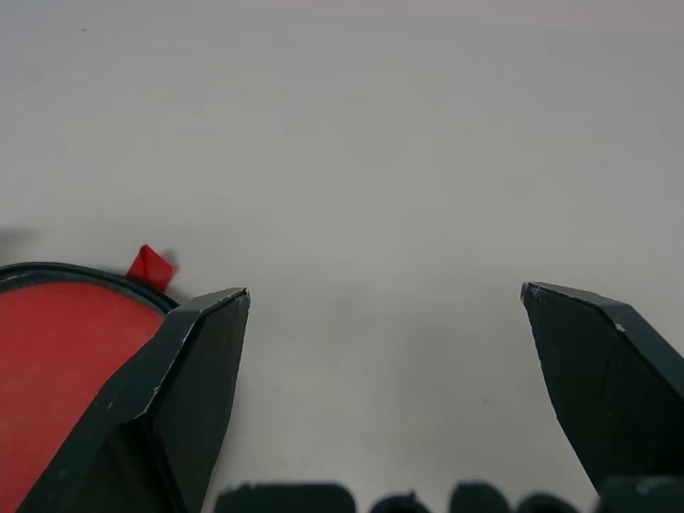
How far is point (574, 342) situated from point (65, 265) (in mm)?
224

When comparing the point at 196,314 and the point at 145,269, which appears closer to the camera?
the point at 196,314

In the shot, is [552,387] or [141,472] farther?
[552,387]

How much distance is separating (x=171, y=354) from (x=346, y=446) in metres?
0.109

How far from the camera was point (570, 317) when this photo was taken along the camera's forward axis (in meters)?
0.082

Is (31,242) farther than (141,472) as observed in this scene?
Yes

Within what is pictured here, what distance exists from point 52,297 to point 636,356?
0.231m

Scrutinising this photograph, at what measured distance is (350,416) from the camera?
0.160 metres

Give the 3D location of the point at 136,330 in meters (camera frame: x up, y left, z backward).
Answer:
(-0.034, 0.092, -0.193)

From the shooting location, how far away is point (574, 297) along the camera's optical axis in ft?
0.266

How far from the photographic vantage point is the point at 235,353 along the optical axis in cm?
9.1

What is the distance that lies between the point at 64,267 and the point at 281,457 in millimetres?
146

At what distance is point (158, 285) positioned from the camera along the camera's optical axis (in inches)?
8.12

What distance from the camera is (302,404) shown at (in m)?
0.163

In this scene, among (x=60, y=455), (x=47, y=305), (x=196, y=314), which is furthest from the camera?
(x=47, y=305)

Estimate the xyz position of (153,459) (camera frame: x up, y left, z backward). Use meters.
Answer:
(-0.028, 0.026, -0.059)

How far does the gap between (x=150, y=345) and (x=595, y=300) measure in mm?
79

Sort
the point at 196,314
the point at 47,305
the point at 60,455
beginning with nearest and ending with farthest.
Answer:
1. the point at 60,455
2. the point at 196,314
3. the point at 47,305

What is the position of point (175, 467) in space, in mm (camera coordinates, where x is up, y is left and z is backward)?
(-31, 24, -62)

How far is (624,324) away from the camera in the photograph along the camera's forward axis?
2.75 inches

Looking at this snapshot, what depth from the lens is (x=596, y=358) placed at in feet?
0.242

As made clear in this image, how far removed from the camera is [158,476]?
60mm

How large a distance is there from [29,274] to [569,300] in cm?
23.6
